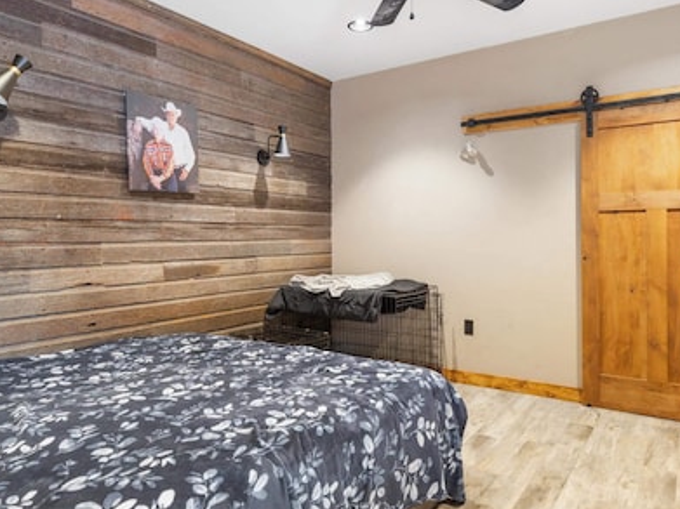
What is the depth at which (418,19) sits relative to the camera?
3.32 m

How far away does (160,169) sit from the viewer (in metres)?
3.20

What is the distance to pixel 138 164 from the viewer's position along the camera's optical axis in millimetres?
3081

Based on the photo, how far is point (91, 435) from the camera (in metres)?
1.60

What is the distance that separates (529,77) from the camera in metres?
3.61

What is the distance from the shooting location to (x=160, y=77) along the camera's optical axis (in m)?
3.22

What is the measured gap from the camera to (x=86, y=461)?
56.7 inches

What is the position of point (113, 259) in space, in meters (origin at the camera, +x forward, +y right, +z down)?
(3.03, -1.28, 0.02)

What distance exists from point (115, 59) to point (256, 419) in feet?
7.63

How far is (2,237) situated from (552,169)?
329cm

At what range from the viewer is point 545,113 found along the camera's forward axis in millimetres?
3514

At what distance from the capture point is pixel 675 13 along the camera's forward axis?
303 cm

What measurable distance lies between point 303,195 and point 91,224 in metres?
1.86

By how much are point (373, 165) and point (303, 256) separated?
3.21 ft

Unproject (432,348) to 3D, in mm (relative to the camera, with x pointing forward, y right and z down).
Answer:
(4142, 743, 743)

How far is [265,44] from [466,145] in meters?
1.68

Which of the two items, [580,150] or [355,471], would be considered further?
[580,150]

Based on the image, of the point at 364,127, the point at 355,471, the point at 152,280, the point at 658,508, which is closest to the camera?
the point at 355,471

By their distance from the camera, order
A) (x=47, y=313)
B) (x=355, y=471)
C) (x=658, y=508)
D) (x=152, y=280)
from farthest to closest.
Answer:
1. (x=152, y=280)
2. (x=47, y=313)
3. (x=658, y=508)
4. (x=355, y=471)

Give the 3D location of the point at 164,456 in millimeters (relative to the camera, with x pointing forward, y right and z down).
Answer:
(1455, -469, 540)

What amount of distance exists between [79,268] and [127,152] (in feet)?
2.33

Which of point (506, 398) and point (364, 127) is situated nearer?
point (506, 398)

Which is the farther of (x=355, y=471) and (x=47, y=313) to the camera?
(x=47, y=313)
